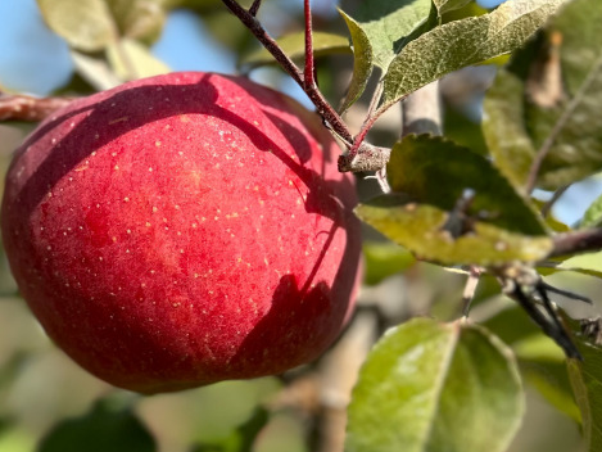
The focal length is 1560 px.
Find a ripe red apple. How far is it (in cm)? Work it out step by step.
Position in the image: (181, 231)
Opposite edges: (1, 206), (360, 260)
Size in pixels = sqrt((360 - 1)^2 + (260 - 206)^2) = 363 px
Actual size: about 8.8 cm
Distance = focal length * actual size / size in pixels = 1560 * 8.8 / 363 = 37.8 cm
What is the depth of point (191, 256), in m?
0.372
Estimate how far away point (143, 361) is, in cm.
38.5
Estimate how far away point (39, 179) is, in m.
0.389
